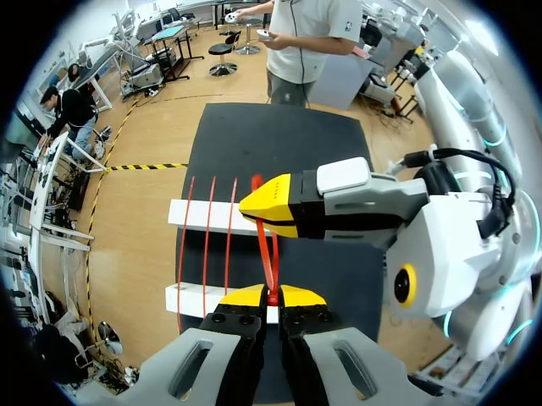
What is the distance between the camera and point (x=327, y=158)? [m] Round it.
0.6

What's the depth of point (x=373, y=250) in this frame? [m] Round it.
0.5

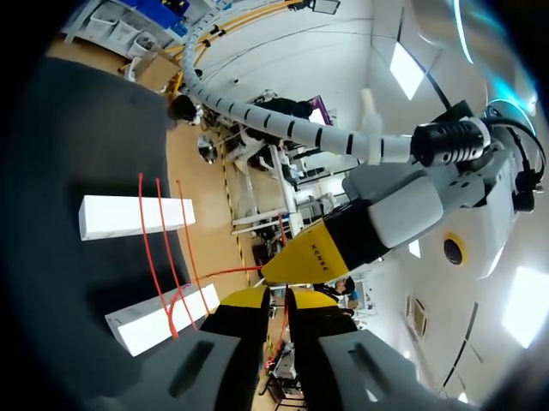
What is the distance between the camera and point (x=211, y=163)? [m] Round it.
2.0

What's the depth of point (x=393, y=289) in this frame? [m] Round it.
3.7

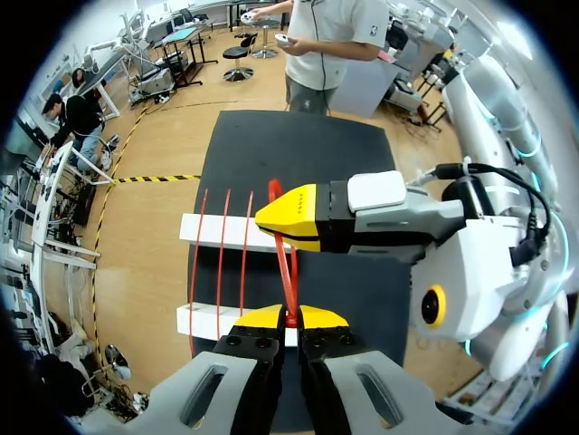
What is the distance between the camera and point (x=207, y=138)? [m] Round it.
1.4

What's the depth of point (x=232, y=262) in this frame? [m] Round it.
0.5

